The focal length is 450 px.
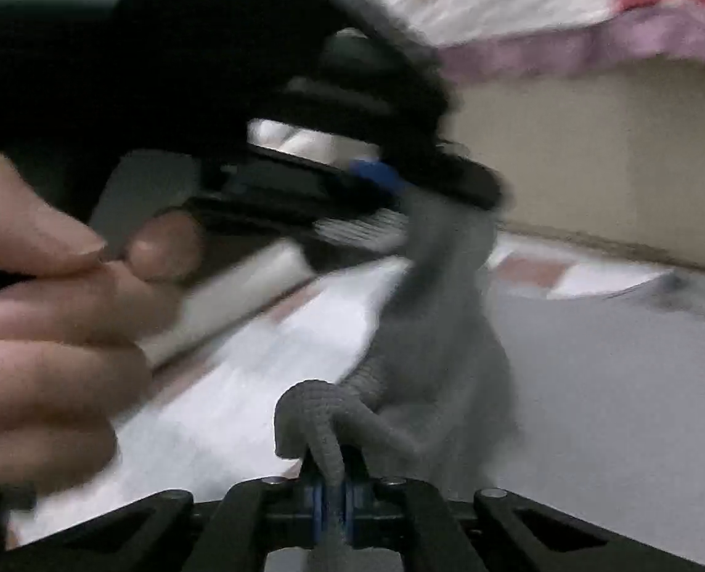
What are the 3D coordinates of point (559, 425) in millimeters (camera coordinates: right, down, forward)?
(121, 77, 236)

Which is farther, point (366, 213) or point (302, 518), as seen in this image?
point (366, 213)

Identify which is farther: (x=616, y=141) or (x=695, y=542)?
(x=616, y=141)

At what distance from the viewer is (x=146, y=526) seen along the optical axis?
0.223 ft

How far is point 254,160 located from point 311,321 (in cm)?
29.1

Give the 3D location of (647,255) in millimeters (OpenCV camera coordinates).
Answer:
(304, -42, 403)

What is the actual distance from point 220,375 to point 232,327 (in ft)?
0.24

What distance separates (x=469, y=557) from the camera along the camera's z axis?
0.06 meters

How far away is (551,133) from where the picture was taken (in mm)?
442

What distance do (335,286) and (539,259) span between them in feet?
0.68

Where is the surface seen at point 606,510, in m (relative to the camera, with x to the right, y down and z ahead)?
(0.127, 0.104, 0.179)

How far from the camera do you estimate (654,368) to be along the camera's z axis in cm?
25.7

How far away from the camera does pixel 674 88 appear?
0.33 metres

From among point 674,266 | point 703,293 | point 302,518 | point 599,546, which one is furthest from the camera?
point 674,266

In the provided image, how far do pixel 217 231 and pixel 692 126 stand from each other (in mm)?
438

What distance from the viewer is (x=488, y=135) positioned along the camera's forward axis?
49.3 centimetres

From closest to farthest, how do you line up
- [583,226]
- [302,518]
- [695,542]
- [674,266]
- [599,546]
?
[599,546] → [302,518] → [695,542] → [674,266] → [583,226]

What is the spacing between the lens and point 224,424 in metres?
0.31

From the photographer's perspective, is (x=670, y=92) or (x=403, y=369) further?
(x=670, y=92)

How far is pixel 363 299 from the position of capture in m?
0.43

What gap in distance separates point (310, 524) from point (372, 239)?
9.9 cm

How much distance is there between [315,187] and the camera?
0.14 m

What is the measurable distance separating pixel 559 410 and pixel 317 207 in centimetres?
19.5
